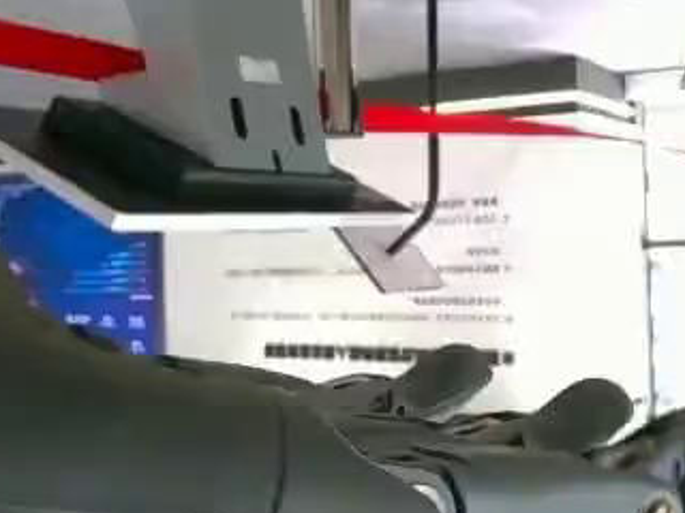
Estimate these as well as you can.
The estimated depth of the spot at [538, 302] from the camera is 5682 millimeters.
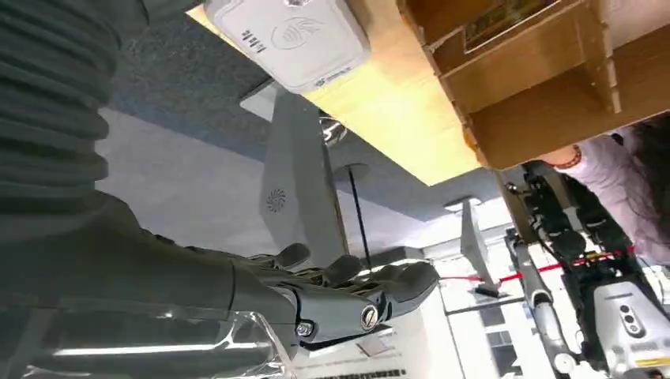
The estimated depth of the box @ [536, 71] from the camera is 281 millimeters.
